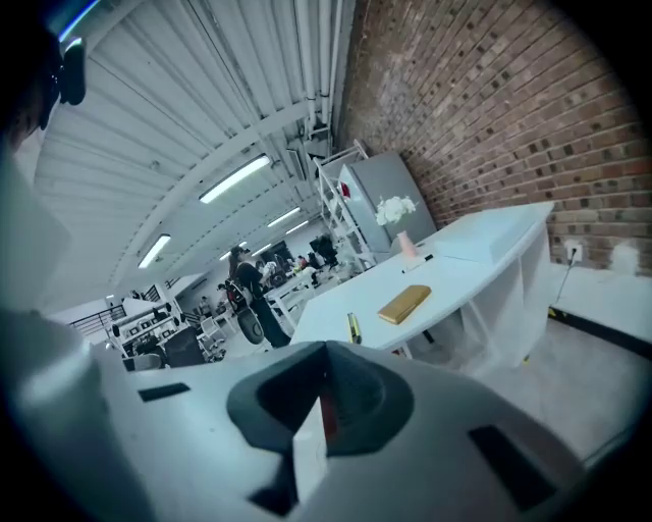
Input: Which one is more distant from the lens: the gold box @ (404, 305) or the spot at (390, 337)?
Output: the gold box @ (404, 305)
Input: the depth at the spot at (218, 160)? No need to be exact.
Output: around 159 cm
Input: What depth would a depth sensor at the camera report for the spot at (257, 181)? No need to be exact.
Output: around 287 cm
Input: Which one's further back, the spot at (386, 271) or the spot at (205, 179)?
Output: the spot at (205, 179)
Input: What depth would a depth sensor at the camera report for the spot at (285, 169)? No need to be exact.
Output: around 301 cm
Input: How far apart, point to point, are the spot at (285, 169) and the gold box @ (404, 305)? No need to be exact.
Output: around 359 cm
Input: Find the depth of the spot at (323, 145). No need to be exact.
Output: around 224 cm
